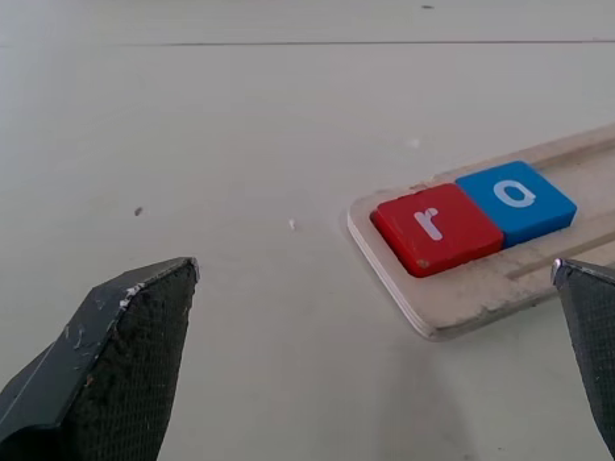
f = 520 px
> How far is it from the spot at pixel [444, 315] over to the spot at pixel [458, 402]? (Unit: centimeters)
Somewhere around 2.3 centimeters.
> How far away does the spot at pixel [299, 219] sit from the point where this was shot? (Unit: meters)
I'd say 0.160 meters.
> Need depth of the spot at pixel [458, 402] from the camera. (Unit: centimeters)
Depth: 11.5 centimeters.
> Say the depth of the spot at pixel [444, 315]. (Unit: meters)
Depth: 0.129 meters.
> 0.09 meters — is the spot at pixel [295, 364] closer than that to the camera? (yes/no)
no
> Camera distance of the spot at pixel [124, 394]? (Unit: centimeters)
Roughly 6.9 centimeters.
